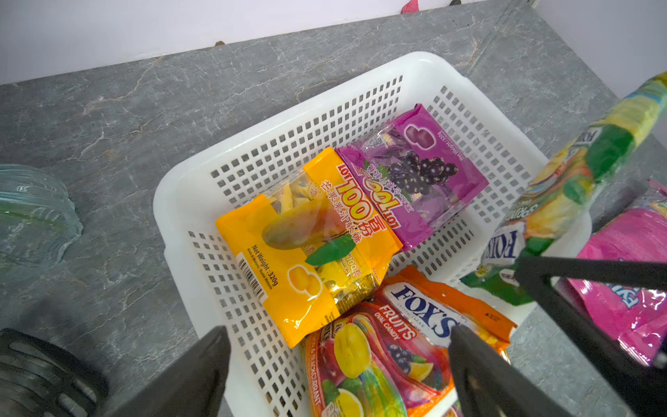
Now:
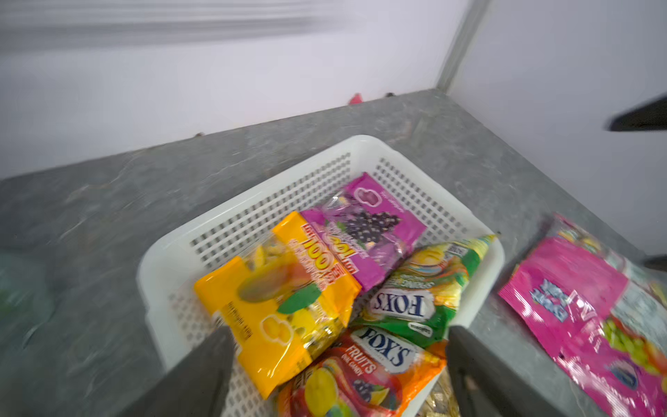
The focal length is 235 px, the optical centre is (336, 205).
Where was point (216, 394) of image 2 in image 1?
on the gripper
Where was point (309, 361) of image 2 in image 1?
[337, 315]
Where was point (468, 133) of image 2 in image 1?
[553, 64]
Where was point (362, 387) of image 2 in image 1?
[399, 355]
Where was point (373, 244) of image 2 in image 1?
[420, 196]
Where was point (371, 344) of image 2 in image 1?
[408, 306]
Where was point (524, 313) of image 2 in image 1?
[584, 291]
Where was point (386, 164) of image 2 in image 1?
[447, 95]
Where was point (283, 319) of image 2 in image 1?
[313, 271]
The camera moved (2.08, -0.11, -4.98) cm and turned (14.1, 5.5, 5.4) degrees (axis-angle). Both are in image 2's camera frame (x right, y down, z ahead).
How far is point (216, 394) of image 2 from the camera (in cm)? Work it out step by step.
In image 1: it moves with the camera, so can't triangulate
Depth ~ 8.8 cm
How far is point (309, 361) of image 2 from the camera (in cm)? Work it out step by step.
In image 1: (337, 315)
Lens distortion: small, but non-square pixels can throw off triangulation
Depth ~ 24.6 cm
